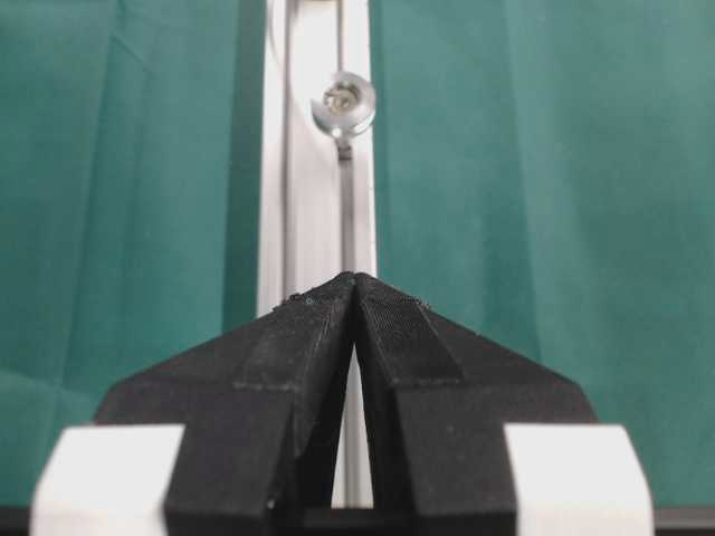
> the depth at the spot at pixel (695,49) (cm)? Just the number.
42
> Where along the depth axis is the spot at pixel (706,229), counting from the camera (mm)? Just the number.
376
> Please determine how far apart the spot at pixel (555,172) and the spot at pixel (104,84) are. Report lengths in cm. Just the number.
26
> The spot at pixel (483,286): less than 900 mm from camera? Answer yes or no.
Yes
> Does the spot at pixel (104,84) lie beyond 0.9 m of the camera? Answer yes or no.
No
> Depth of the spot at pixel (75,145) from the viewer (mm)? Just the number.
398
